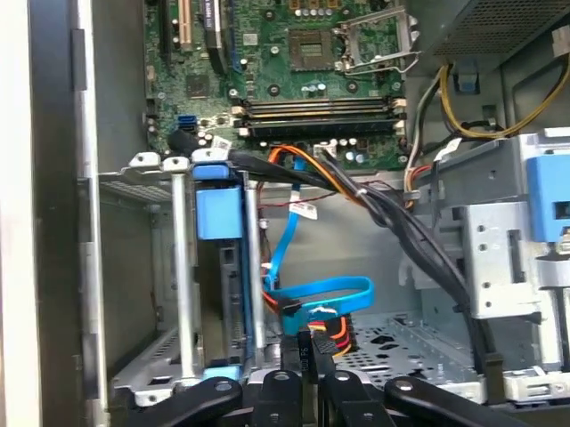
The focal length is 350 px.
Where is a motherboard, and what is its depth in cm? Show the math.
Location: (260, 75)
Edge pixels: (147, 84), (402, 84)
Size in the image = 402 - 147 = 255 px
Real size ≈ 24.2 cm
Depth = focal length × real size / size in the image = 350 × 24.2 / 255 = 33.2 cm
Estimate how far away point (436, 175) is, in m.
0.272
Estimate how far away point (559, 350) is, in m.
0.187
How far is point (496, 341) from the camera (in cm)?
21.2
